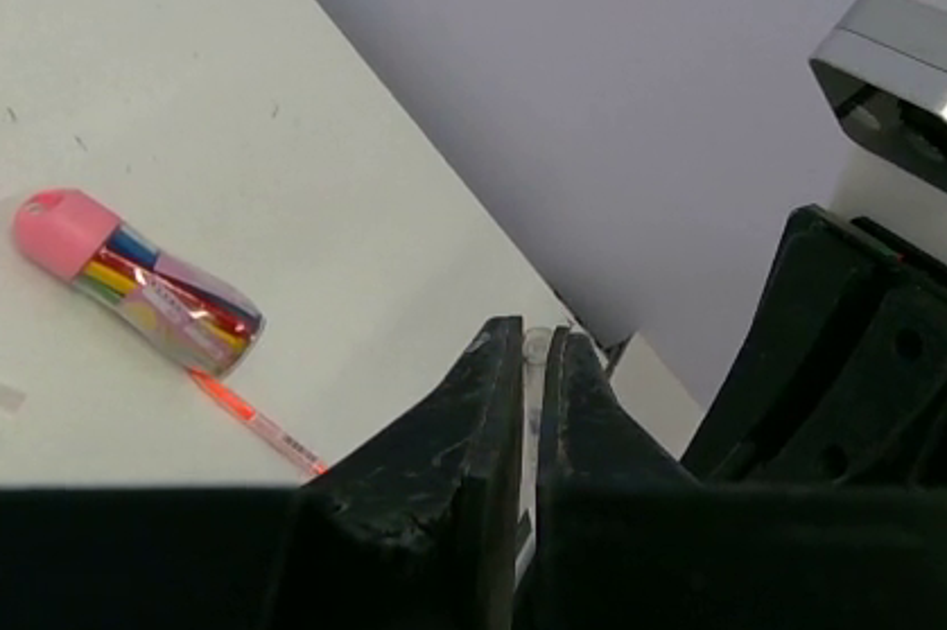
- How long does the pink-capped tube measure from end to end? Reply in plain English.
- Roughly 13.4 cm at its longest.
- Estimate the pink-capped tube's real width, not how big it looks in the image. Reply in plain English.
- Looks like 4.0 cm.
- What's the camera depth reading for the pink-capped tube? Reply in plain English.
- The camera is 46.0 cm from the pink-capped tube.
